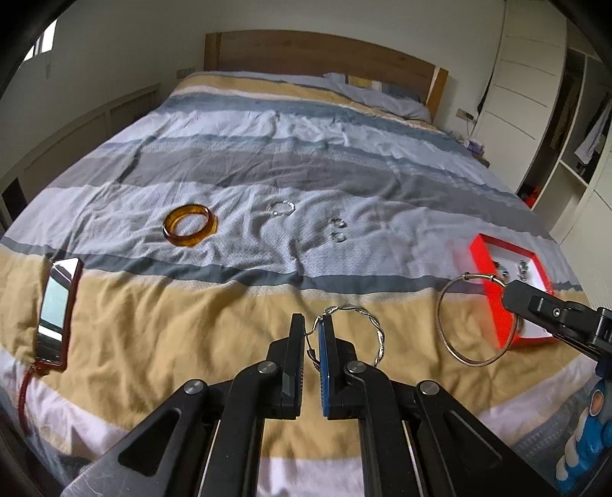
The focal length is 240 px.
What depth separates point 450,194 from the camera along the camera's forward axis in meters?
0.492

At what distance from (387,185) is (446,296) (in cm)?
27.0

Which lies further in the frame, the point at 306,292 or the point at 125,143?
the point at 125,143

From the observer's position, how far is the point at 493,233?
0.410 meters

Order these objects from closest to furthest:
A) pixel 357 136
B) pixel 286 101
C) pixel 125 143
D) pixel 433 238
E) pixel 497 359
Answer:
pixel 497 359 < pixel 433 238 < pixel 125 143 < pixel 357 136 < pixel 286 101

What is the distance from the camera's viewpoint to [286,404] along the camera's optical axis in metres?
0.067

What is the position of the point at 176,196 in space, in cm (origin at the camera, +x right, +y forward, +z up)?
(-21.9, 32.8, 10.4)

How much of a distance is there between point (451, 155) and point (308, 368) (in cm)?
101.3

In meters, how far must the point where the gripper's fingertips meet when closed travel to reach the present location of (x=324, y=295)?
0.122

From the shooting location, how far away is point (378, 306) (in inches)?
9.95

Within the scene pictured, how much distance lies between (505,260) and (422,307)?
0.286 meters

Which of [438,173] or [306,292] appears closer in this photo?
[306,292]

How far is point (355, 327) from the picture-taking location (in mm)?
229

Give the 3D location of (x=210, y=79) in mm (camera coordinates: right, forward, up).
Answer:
(-582, 971, 1052)

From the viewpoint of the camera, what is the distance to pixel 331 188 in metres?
0.402

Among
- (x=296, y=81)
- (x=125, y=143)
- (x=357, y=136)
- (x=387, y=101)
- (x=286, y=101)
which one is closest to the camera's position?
(x=125, y=143)

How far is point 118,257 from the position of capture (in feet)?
0.753

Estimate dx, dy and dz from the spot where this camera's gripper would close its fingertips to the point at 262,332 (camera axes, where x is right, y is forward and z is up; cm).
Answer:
(-4.5, 8.0, -3.2)

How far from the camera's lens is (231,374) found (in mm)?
176

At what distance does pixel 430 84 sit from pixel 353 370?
81.09 inches

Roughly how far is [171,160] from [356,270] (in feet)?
1.437

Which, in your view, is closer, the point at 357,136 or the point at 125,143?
the point at 125,143

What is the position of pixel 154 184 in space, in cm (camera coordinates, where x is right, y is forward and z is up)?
(-28.5, 34.4, 13.9)

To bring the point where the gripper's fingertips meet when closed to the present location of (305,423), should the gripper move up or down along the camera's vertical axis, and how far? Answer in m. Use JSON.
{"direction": "down", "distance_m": 0.095}

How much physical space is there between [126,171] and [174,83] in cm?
170.0

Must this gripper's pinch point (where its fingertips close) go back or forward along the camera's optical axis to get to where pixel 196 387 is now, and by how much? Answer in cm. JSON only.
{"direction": "back", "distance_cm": 6.5}

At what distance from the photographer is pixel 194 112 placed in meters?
0.705
